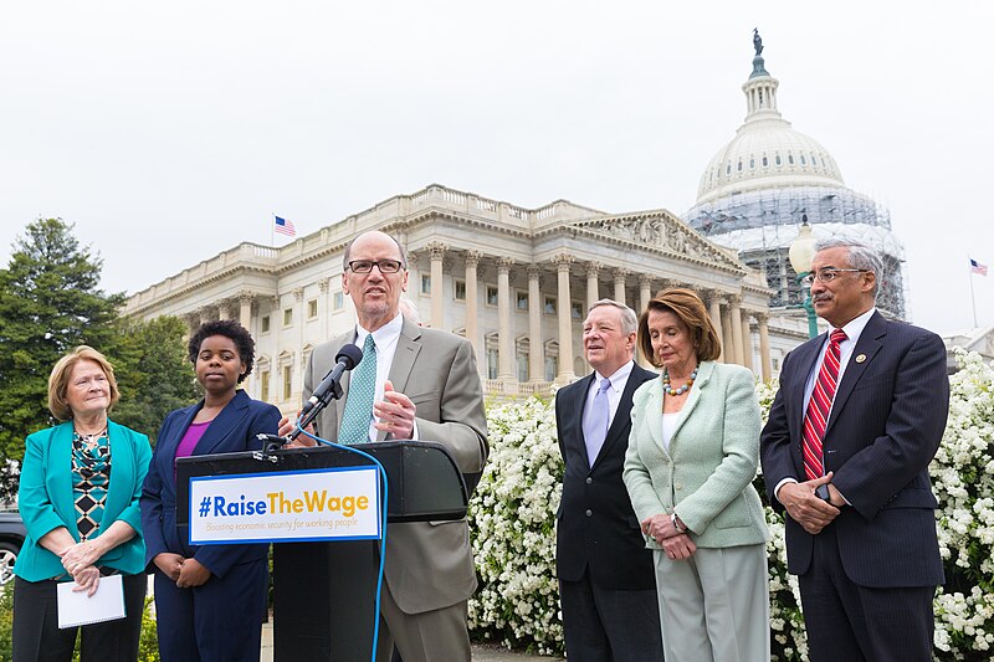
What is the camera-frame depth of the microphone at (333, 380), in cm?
322.9
